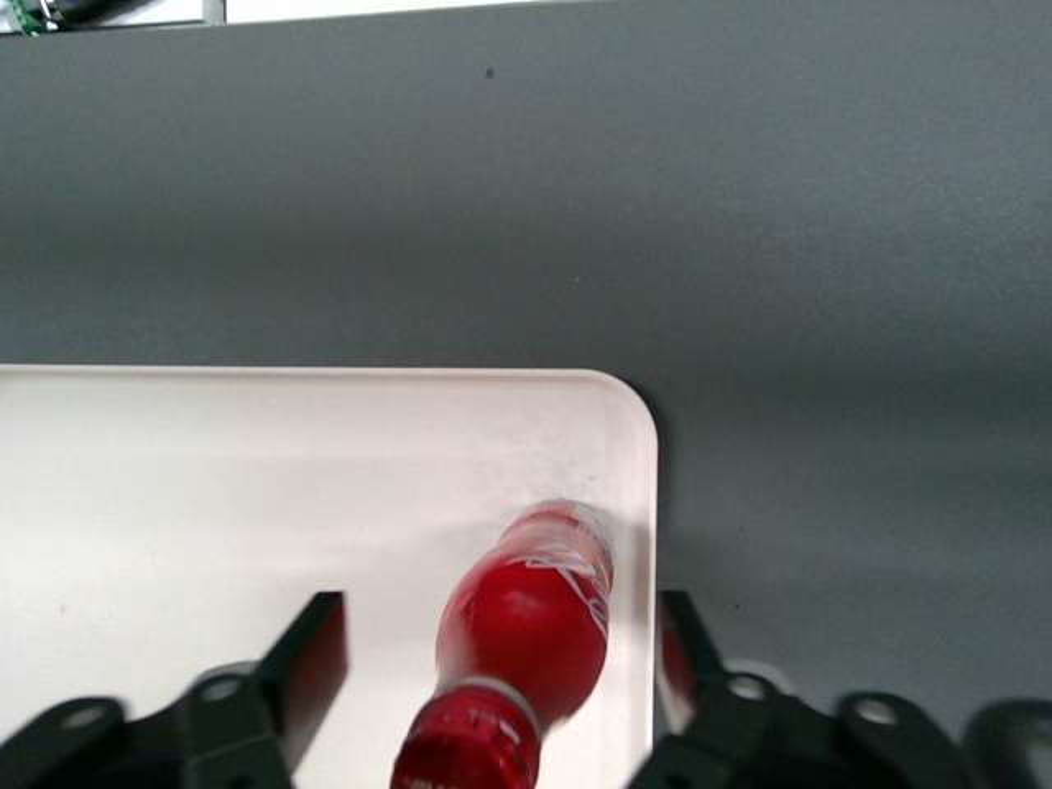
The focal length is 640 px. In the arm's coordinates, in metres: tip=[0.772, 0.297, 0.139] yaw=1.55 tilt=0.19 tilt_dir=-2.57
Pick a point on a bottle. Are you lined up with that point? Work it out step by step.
Bottle: pixel (520, 648)
Spot straight below the gripper: (512, 580)
Gap right in the picture ≈ 0.004 m
Gap up in the picture ≈ -0.015 m
Picture right, in the arm's axes = (cos(yaw), sin(yaw)) = (cos(1.55), sin(1.55)) = (0.021, 1.000)
Picture up, in the arm's axes = (-sin(yaw), cos(yaw)) = (-1.000, 0.021)
Move = gap right × picture right + gap up × picture up = 0.004 × (0.021, 1.000) + (-0.015) × (-1.000, 0.021) = (0.015, 0.004) m
New position = tip + move = (0.772, 0.297) + (0.015, 0.004) = (0.787, 0.301) m
Distance to move = √(0.015² + 0.004²) = 0.016 m
Lined up (within 0.02 m)? 0.016 < 0.02, so yes
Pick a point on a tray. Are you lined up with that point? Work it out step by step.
Tray: pixel (181, 502)
Spot straight below the gripper: (512, 580)
Gap right in the picture ≈ -0.191 m
Gap up in the picture ≈ 0.007 m
Picture right, in the arm's axes = (cos(yaw), sin(yaw)) = (cos(1.55), sin(1.55)) = (0.021, 1.000)
Picture up, in the arm's axes = (-sin(yaw), cos(yaw)) = (-1.000, 0.021)
Move = gap right × picture right + gap up × picture up = -0.191 × (0.021, 1.000) + 0.007 × (-1.000, 0.021) = (-0.011, -0.191) m
New position = tip + move = (0.772, 0.297) + (-0.011, -0.191) = (0.761, 0.106) m
Distance to move = √((-0.011)² + (-0.191)²) = 0.191 m
Lined up (within 0.02 m)? 0.191 ≥ 0.02, so no
